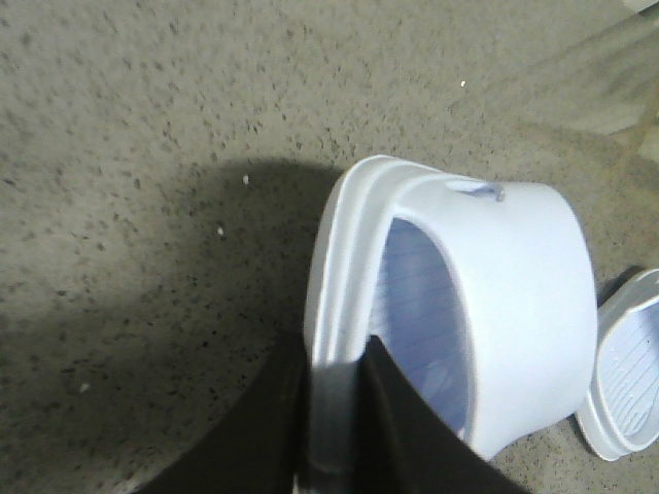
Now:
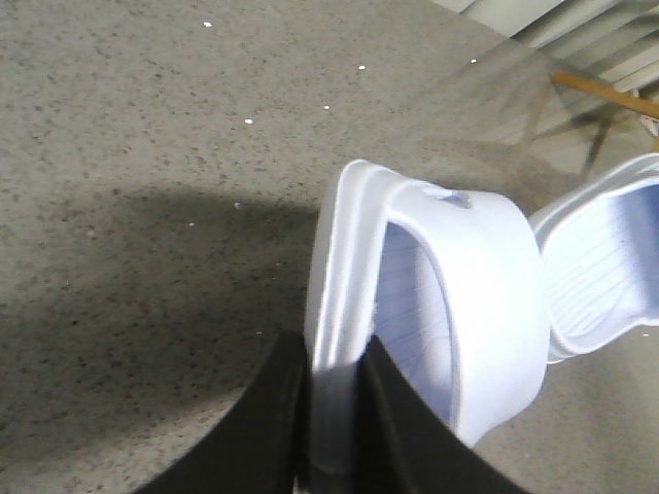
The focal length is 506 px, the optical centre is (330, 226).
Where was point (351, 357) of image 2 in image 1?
moved
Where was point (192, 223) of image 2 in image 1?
hidden
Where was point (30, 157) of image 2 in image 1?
[156, 134]
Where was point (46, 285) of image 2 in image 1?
[170, 296]
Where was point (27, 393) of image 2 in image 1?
[144, 437]
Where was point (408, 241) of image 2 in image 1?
moved
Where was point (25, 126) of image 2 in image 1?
[151, 93]
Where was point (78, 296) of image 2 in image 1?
[204, 312]
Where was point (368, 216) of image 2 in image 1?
moved
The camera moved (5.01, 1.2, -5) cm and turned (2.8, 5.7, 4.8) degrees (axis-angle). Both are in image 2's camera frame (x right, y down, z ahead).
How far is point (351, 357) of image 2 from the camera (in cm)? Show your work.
In image 1: it moved, so can't triangulate
Depth by eye ≈ 10.0 cm
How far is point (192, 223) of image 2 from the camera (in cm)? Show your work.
In image 1: hidden, so can't triangulate
Depth by eye ≈ 27.2 cm
